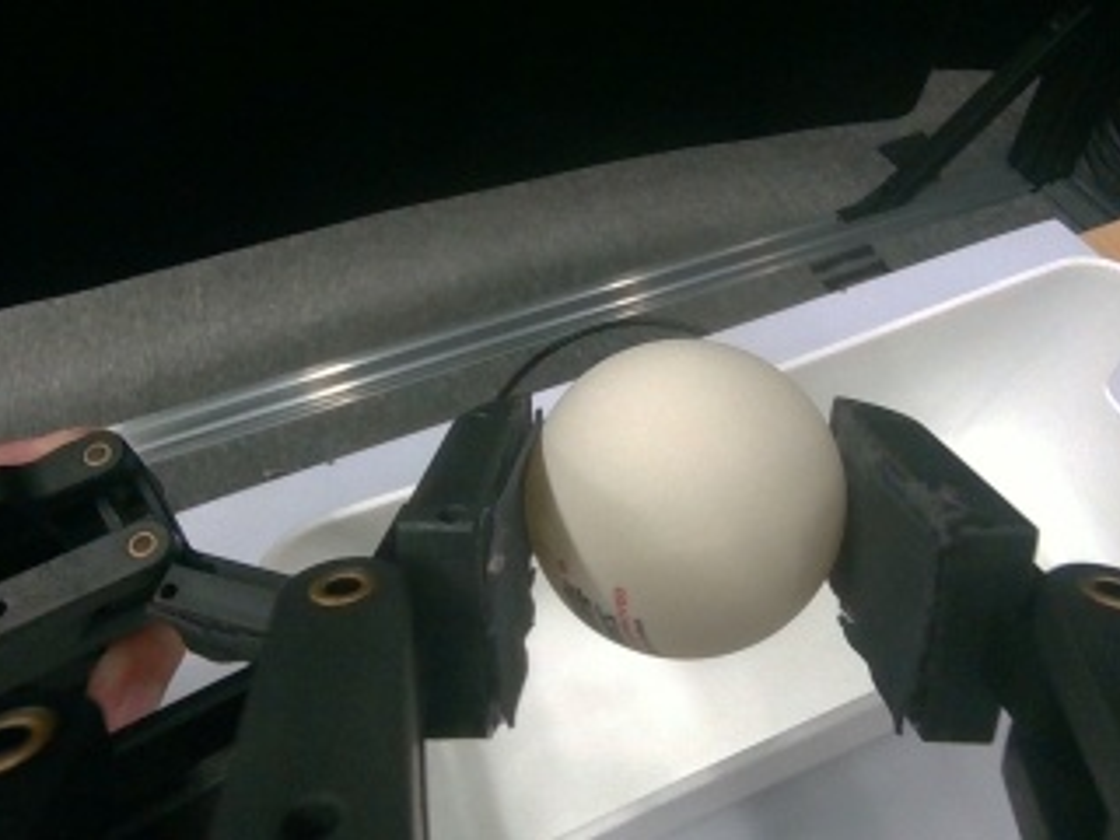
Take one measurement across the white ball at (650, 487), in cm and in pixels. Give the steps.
Actual size ~ 3.8 cm
Edges: (532, 448), (834, 548)
Size in the image = sqrt((834 - 532)**2 + (548 - 448)**2) = 318 px
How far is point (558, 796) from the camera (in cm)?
24.6
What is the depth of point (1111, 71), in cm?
116.9
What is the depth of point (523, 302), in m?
1.29
